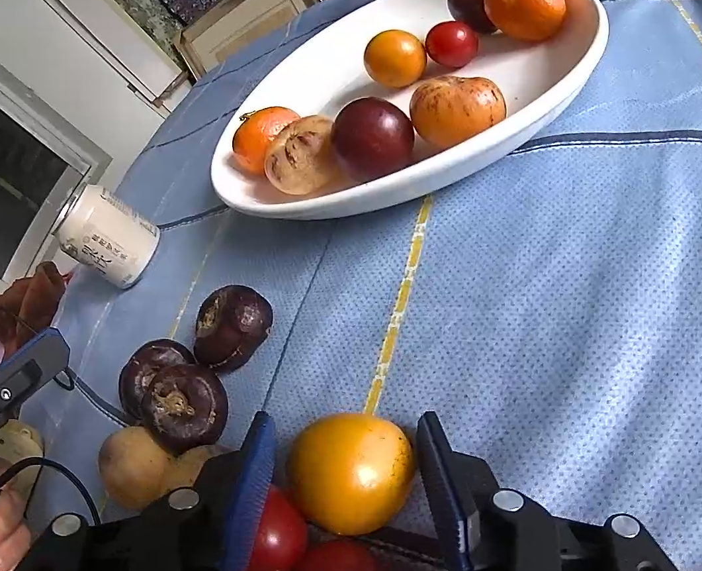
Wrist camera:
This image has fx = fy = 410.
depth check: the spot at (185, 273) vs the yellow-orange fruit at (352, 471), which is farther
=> spot at (185, 273)
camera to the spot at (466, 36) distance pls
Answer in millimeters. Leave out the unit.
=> 194
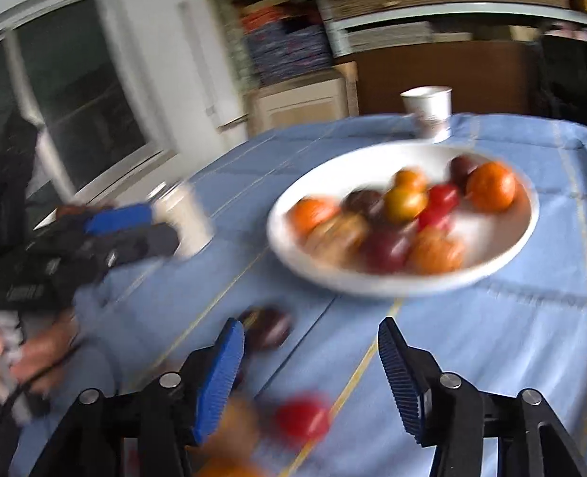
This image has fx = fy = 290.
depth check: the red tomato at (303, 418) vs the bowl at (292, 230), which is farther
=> bowl
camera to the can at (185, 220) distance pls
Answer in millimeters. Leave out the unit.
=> 334
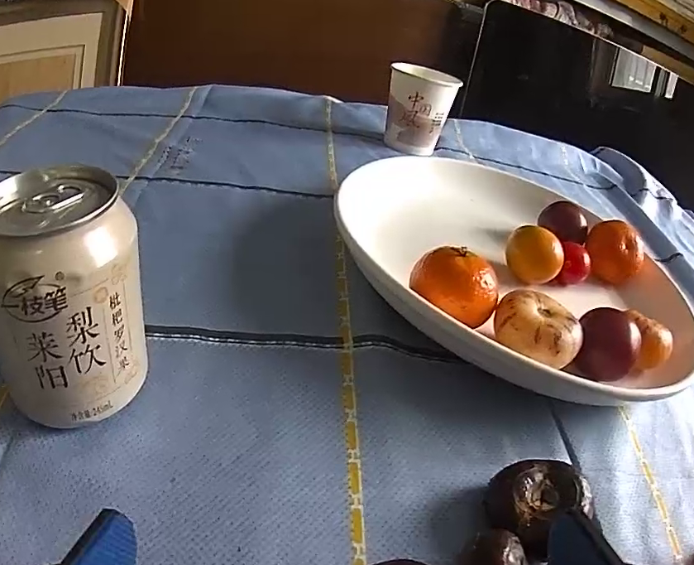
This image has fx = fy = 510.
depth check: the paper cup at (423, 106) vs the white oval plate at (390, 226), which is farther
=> paper cup
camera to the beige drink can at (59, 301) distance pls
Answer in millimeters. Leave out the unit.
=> 144
